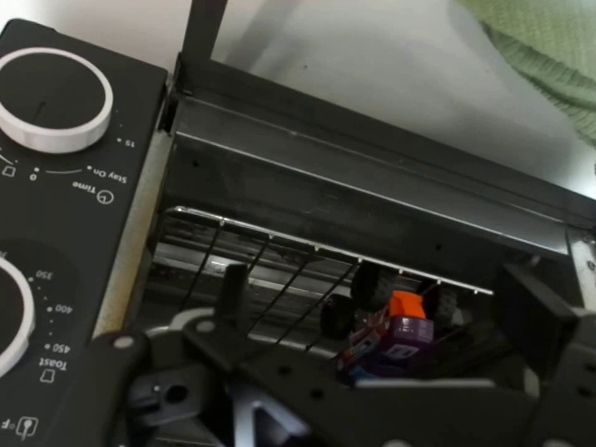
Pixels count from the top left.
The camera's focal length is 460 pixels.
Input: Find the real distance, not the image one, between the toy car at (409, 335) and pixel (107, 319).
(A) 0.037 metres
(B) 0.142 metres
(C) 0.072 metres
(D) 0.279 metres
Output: (B) 0.142 metres
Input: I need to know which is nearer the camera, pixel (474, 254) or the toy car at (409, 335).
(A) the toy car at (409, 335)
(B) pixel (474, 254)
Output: (A) the toy car at (409, 335)
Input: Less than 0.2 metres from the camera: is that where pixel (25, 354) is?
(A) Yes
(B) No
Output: (A) Yes
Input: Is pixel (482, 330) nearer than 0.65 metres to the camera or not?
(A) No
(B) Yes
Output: (B) Yes
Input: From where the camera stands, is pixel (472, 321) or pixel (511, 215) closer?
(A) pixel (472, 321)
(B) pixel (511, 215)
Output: (B) pixel (511, 215)
